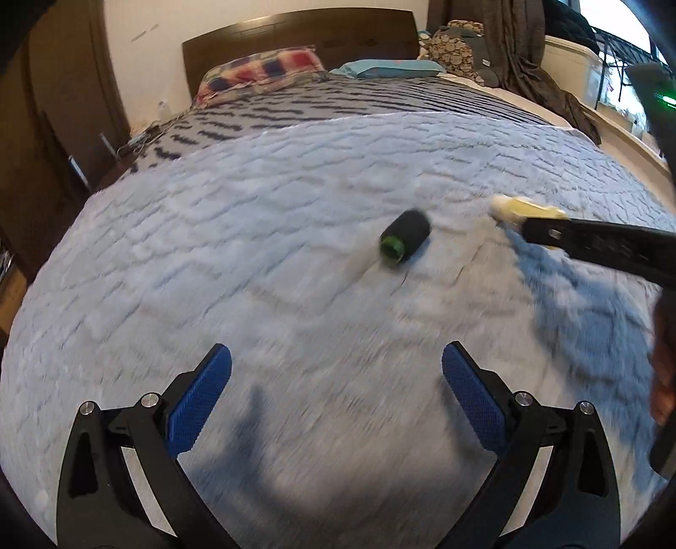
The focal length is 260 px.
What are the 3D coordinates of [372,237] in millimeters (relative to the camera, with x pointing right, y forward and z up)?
(27, 207, 27)

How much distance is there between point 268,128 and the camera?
1.756ft

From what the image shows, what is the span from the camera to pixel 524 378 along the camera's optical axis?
11.5cm

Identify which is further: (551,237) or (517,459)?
(551,237)

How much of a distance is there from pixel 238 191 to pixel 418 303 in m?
0.233

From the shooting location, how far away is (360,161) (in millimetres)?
304

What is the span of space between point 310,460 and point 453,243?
0.179 meters

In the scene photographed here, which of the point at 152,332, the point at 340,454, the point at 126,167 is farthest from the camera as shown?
the point at 126,167

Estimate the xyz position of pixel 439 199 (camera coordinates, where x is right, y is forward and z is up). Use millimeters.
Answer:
(98, 235, 71)

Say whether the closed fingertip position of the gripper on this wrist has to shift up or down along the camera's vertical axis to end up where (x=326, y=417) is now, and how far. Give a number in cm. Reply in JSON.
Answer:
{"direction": "down", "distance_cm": 3.9}

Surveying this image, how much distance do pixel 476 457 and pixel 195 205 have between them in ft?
1.120

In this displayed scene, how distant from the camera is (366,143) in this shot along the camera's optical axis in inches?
13.52

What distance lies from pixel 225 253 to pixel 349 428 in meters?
0.167

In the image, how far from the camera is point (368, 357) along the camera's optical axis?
0.140 m

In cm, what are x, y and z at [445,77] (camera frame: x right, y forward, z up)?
(57.4, 103.3, 105.5)

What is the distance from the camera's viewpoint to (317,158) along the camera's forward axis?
321 mm

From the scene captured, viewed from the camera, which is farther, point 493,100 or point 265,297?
point 493,100

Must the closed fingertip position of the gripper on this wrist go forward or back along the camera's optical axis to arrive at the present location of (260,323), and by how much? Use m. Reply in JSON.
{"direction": "forward", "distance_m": 0.028}

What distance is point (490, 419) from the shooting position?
6.3 centimetres

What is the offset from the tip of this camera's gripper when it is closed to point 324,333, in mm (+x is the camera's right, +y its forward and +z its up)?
(-9, 21, -2)

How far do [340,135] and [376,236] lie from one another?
253 mm

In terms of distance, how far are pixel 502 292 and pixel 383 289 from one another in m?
0.086

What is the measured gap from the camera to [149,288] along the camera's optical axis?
0.602 feet

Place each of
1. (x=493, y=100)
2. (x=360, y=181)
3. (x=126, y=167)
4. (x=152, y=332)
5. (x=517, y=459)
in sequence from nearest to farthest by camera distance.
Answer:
(x=517, y=459), (x=152, y=332), (x=360, y=181), (x=493, y=100), (x=126, y=167)

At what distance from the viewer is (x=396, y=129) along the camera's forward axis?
0.377 meters

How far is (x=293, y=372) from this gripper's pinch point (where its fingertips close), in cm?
3.3

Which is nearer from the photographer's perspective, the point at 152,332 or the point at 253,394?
the point at 253,394
